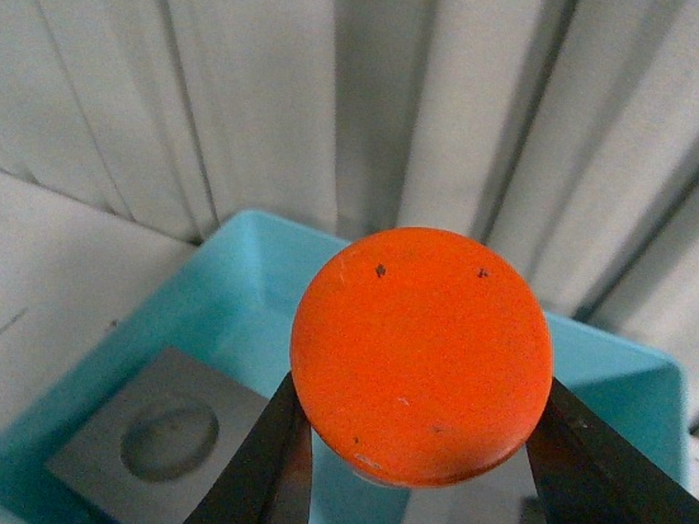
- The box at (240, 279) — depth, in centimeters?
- Roughly 40.8 cm.
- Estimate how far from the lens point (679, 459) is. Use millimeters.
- 262 mm.
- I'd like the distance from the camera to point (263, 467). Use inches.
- About 2.8 in.
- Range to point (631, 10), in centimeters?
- 21.6 cm or so.
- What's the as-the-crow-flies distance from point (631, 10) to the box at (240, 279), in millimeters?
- Straight line: 309 mm.
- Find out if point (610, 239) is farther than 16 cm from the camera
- Yes
